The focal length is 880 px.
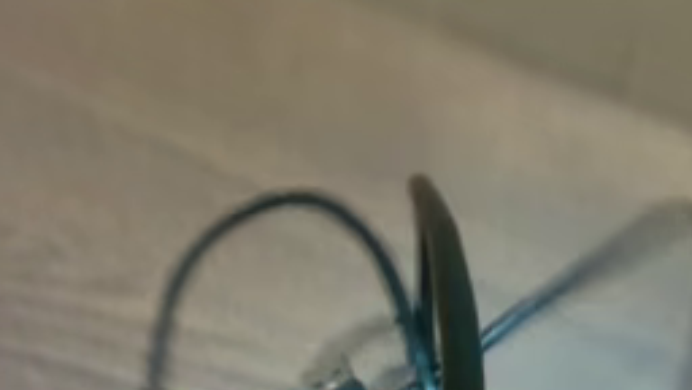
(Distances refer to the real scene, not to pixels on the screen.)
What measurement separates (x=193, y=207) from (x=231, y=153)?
0.043 metres

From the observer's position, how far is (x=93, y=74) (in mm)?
615

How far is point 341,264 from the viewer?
1.772 feet

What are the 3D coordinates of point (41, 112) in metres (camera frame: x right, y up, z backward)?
(-0.193, 0.054, -0.604)

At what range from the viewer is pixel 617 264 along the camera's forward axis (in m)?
0.525

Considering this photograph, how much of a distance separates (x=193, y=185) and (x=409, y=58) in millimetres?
167

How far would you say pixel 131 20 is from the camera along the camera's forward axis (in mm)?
635

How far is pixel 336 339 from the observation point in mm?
519

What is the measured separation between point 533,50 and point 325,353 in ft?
0.813

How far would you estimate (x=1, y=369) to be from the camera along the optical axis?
528 mm

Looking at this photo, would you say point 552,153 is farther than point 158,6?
No

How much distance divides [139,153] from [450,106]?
0.202 m

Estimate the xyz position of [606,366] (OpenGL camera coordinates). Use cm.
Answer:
(15.3, -10.0, -49.7)

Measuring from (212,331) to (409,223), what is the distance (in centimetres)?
13.3

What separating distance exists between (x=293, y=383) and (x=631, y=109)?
0.927ft

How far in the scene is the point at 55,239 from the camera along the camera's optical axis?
0.563m

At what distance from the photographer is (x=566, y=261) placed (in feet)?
1.734

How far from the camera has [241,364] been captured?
1.698 feet

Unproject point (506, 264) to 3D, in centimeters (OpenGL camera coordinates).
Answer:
(10.0, -4.2, -53.1)

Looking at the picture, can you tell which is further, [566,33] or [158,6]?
[158,6]
